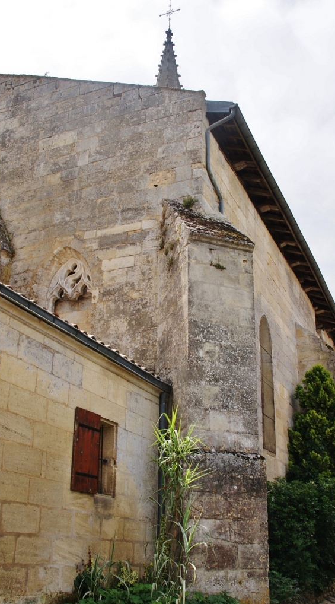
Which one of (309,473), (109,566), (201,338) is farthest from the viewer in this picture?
(309,473)

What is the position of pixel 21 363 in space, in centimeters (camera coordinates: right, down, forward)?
(-116, 49, 507)

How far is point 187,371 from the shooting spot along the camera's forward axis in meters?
6.83

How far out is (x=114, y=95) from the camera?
406 inches

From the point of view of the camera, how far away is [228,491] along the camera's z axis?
6401 mm

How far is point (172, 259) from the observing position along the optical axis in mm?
7956

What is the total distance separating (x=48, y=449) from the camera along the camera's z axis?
519 centimetres

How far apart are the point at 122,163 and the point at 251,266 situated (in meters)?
3.15

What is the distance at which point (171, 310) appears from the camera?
770cm

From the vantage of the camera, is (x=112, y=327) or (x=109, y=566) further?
(x=112, y=327)

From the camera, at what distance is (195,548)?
615 centimetres

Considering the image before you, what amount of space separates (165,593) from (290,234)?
842 cm

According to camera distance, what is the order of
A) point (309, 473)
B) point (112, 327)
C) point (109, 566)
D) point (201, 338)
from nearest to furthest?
1. point (109, 566)
2. point (201, 338)
3. point (112, 327)
4. point (309, 473)

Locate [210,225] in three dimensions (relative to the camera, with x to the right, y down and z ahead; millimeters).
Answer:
(529, -951, 7976)

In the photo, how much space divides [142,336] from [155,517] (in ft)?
8.37

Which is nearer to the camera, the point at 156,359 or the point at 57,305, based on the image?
the point at 156,359

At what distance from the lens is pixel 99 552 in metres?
5.57

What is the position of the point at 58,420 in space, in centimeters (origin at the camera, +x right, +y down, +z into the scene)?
(-92, 100, 538)

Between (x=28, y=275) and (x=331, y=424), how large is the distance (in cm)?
594

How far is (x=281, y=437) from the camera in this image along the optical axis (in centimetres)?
1069

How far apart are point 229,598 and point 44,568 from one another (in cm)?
202

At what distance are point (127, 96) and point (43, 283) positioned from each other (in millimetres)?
3231
